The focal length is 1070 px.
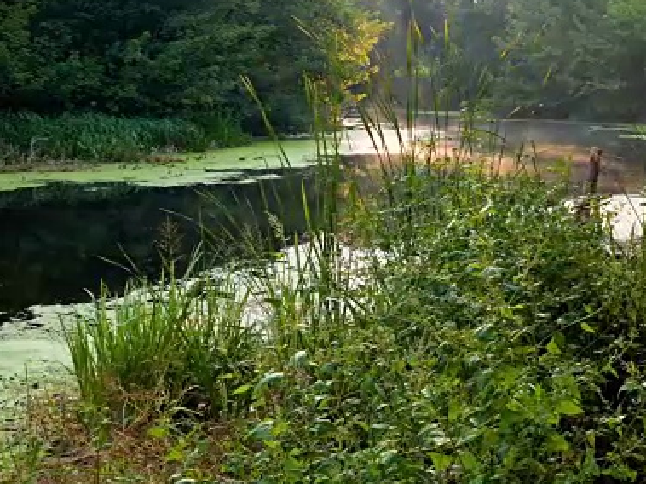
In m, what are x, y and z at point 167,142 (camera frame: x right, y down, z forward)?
(-2.40, -1.54, 16.46)

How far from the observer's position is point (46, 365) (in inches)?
180

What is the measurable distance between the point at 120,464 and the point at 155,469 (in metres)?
0.28

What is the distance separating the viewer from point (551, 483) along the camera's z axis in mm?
2236

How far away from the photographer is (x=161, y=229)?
846cm

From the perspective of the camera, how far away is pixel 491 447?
83.9 inches

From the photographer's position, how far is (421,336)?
3.00 meters

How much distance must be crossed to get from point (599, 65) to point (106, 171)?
17.4 m

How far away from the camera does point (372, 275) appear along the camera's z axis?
3.91 m

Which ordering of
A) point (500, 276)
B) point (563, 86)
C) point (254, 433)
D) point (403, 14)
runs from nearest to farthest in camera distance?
1. point (254, 433)
2. point (500, 276)
3. point (563, 86)
4. point (403, 14)

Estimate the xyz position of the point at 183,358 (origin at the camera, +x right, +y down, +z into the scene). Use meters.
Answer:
(-0.52, 0.43, 3.92)

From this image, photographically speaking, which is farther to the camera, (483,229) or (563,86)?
(563,86)

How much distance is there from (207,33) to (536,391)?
16751mm

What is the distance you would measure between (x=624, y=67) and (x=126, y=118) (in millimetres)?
14828

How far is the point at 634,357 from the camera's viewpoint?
3457 millimetres

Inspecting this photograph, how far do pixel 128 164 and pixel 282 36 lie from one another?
284 inches

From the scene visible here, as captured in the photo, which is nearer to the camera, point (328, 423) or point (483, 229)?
point (328, 423)

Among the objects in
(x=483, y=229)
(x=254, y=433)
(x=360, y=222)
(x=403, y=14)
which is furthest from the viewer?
(x=403, y=14)

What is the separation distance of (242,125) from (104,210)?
1030cm

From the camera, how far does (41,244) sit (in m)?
8.30

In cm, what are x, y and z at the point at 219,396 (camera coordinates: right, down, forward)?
(-37, 55, 380)

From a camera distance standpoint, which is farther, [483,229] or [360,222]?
[360,222]

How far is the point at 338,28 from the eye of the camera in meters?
20.8
